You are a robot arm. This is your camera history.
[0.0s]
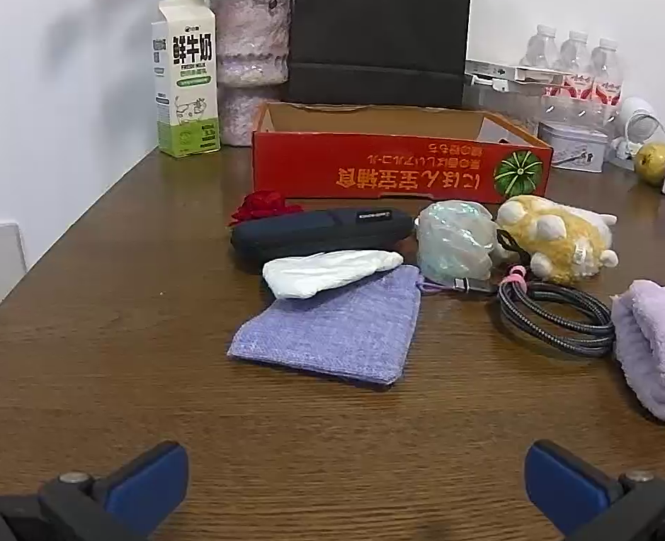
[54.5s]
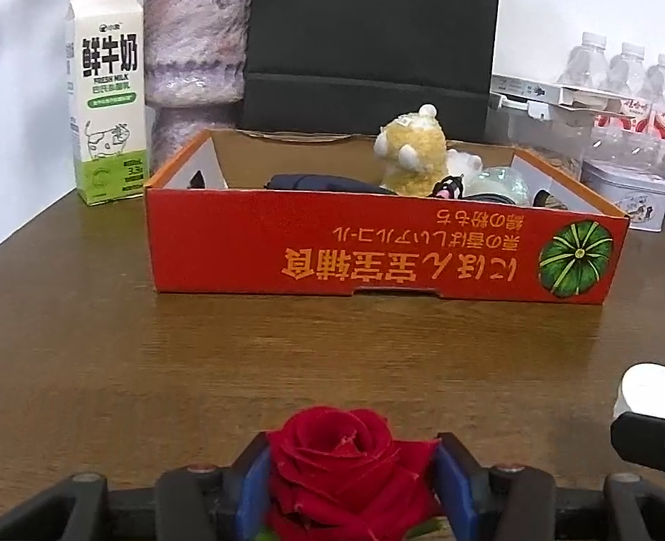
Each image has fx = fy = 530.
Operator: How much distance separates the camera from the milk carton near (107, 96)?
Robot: Roughly 47.6 centimeters.
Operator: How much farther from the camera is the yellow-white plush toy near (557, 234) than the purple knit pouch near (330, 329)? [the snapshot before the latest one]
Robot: Just about 4.7 centimeters.
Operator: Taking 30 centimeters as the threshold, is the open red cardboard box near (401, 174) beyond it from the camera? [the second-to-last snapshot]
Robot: Yes
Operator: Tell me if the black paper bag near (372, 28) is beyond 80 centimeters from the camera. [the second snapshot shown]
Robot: No
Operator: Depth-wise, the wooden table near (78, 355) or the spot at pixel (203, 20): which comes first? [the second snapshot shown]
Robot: The wooden table near (78, 355) is closer to the camera.
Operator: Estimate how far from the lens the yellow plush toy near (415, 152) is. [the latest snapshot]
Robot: That's 42.5 centimeters.
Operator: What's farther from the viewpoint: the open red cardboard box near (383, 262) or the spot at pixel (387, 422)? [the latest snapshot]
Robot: The open red cardboard box near (383, 262), I'd say.
